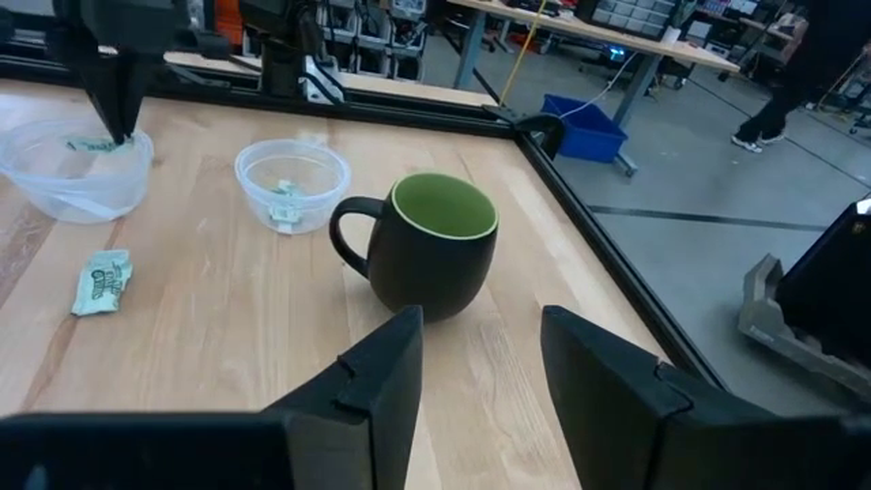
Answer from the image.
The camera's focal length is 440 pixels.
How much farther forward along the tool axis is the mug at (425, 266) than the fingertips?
20 cm.
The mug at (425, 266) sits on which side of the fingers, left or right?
Left.
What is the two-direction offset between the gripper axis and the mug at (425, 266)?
Left 2 cm, down 7 cm.
